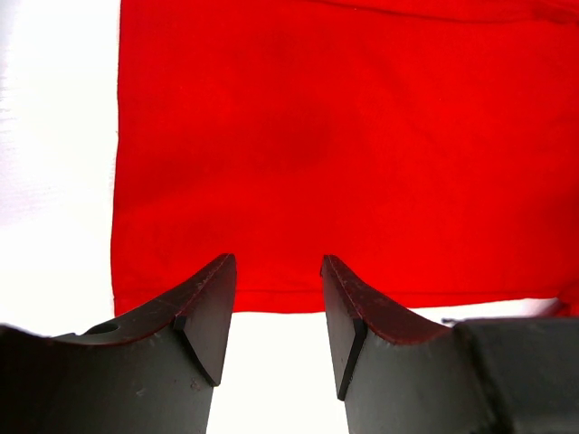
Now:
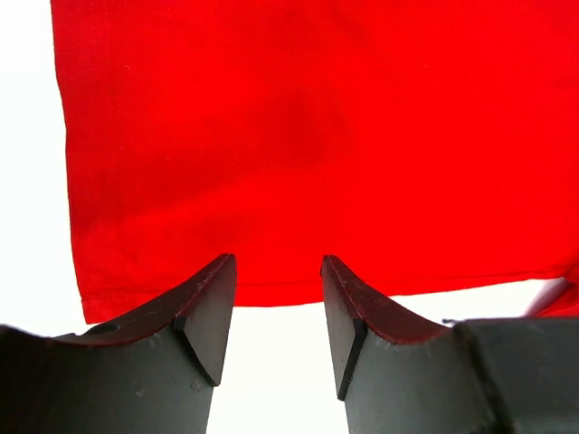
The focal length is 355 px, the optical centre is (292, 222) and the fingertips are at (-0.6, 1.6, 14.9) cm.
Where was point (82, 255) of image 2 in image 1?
[118, 253]
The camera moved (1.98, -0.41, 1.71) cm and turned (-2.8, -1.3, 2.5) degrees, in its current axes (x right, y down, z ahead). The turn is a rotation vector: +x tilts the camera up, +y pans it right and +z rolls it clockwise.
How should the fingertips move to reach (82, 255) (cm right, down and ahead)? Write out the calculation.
Same point in image 1: (118, 253)
Lens distortion: small
With the camera's turn undone = (118, 253) rotated by (2.8, 1.3, -2.5) degrees = (130, 243)
Parallax in x = 130 - 82 = 48 px
Pixels from centre = 130 - 292 = -162 px
Depth = (focal length * move right - pixels from centre * move ahead) / parallax = (355 * 1.98 - (-162) * 1.71) / 48 = (702.9 - (-277.02)) / 48 = 979.92 / 48 = 20.4 cm
Right of the camera = (x - centre x) * depth / focal length = (82 - 292) * 20.4 / 355 = -12.1 cm
Down from the camera = (y - centre y) * depth / focal length = (255 - 222) * 20.4 / 355 = 1.9 cm
From the fingertips = (right, down, depth) - fingertips = (-12.1, 1.9, 20.4) - (-0.6, 1.6, 14.9) = (-11.5, 0.3, 5.5) cm
Is that point where the fingertips would close? no
